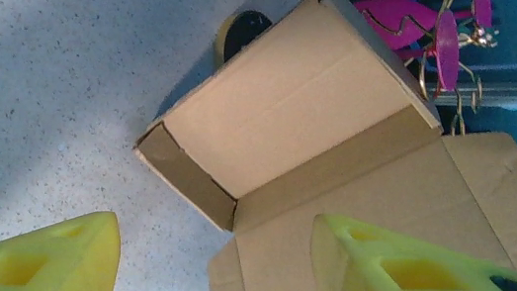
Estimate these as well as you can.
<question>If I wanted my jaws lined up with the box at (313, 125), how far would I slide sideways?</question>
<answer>11.0 cm to the right</answer>
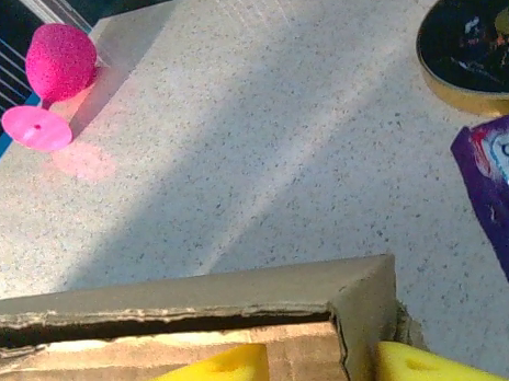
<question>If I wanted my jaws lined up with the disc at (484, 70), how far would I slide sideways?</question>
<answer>11.8 cm to the right</answer>
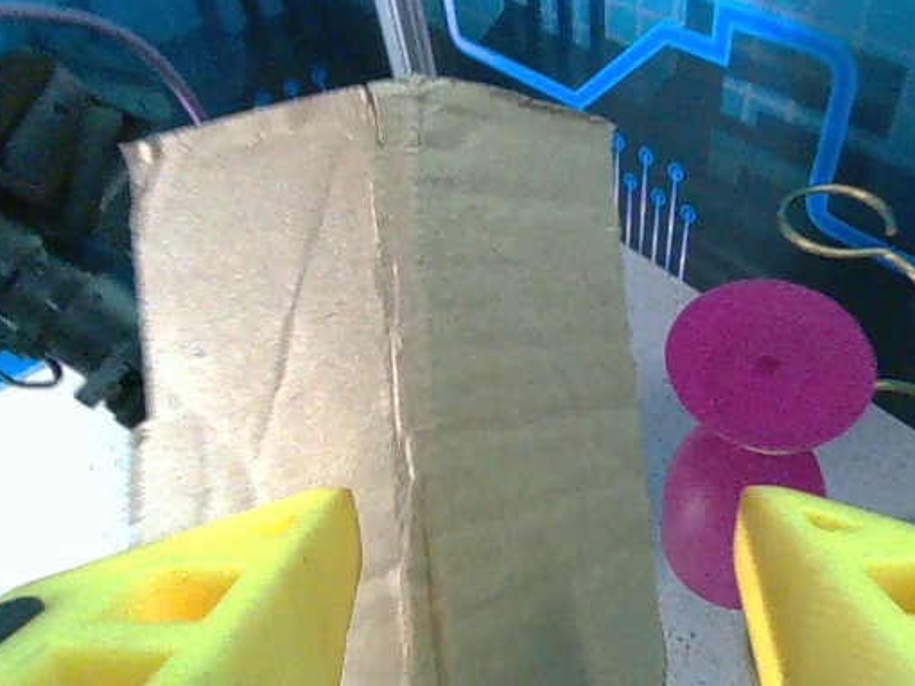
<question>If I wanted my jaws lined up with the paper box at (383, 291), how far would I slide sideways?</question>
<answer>2.5 cm to the left</answer>
